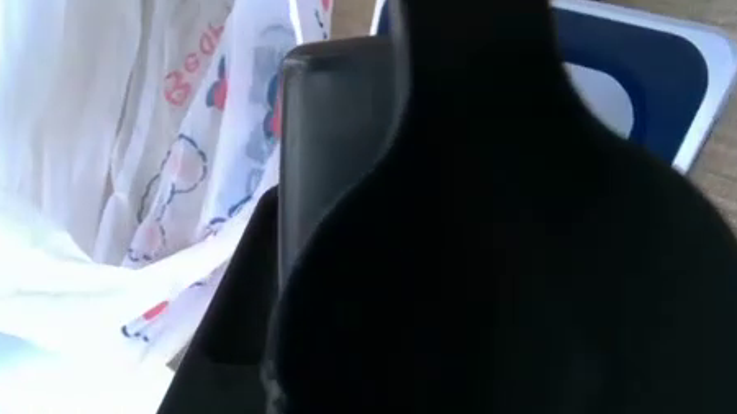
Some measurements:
greater camera distance (pixel (187,51), pixel (634,97)) ... Pixel (187,51)
camera-nearest of pixel (374,0) and pixel (154,110) ... Pixel (374,0)
depth of pixel (280,41) ... 0.23 m
pixel (105,43) camera depth ... 0.27 m
pixel (700,9) z-depth ... 0.17 m
